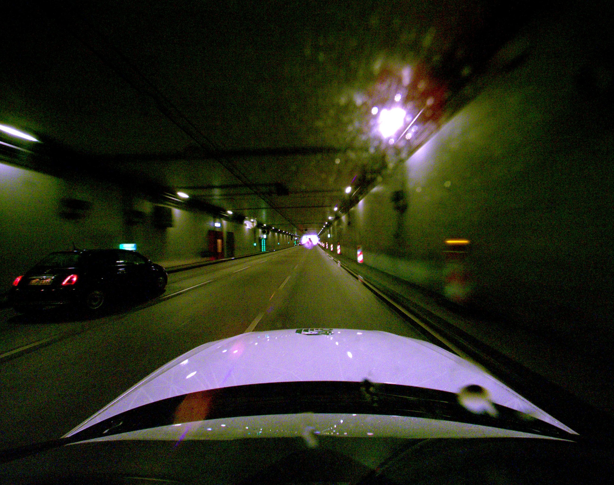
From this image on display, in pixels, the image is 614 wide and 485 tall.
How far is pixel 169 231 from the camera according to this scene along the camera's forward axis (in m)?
14.9

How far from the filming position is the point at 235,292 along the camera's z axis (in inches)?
286

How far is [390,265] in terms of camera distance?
31.7 ft

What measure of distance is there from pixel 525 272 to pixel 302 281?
22.5 ft

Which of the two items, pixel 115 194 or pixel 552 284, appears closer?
pixel 552 284

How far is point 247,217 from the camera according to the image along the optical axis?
3105cm

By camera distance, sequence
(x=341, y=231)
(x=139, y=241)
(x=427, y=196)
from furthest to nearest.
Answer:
(x=341, y=231), (x=139, y=241), (x=427, y=196)

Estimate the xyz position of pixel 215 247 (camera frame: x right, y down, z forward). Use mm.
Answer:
(-8659, 536, 20842)

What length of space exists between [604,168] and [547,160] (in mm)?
679

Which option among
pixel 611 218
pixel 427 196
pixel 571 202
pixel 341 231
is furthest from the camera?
pixel 341 231

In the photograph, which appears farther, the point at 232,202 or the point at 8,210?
the point at 232,202

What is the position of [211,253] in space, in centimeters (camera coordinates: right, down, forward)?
(-868, 110, 2007)

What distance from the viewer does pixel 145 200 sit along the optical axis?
12756 millimetres

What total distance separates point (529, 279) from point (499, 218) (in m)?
1.09

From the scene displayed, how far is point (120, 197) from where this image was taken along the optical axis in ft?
36.4

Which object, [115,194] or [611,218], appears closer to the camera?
[611,218]

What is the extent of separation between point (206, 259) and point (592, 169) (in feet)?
69.7

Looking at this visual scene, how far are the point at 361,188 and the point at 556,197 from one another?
10670mm

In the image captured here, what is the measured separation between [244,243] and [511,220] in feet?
97.1

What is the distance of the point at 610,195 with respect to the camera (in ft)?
8.15

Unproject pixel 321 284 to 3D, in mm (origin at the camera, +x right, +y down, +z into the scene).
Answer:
(371, 1589, 8471)

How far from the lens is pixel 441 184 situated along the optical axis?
225 inches

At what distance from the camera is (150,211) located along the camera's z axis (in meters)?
13.1
